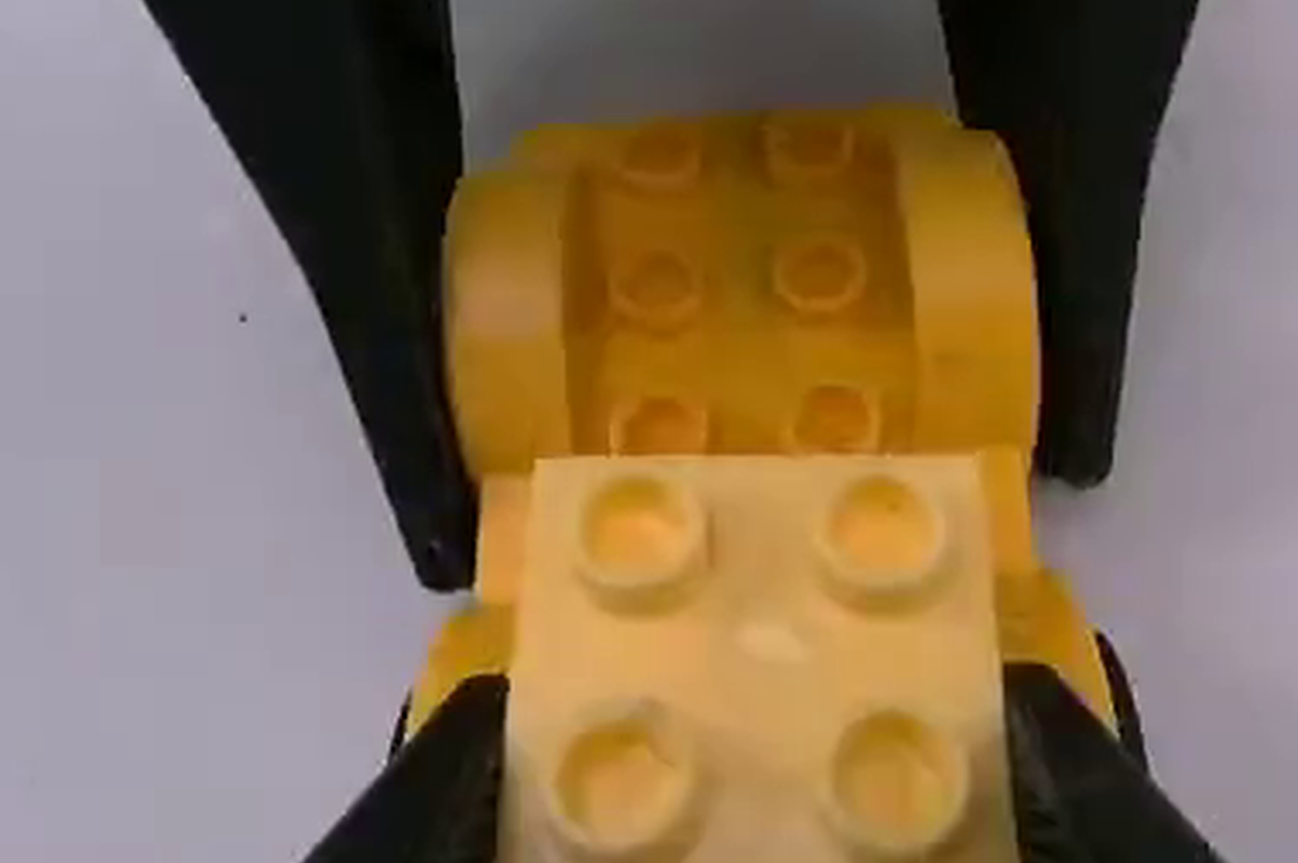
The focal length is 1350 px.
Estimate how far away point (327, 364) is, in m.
0.166
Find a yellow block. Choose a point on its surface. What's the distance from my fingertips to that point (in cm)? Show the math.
Where the fingertips would meet: pixel (770, 748), depth ≈ 9.5 cm
Yellow block: pixel (751, 823), depth ≈ 8.2 cm
Forward = object depth - fingertip depth = 8.2 - 9.5 = -1.3 cm
Right of the fingertips ≈ -0.1 cm
Down from the fingertips ≈ 0.0 cm
Straight-line distance = sqrt(forward^2 + right^2 + down^2) = sqrt((-1.3)^2 + (-0.1)^2 + 0.0^2) = 1.3 cm
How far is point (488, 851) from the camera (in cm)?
7.8
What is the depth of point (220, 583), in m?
0.152
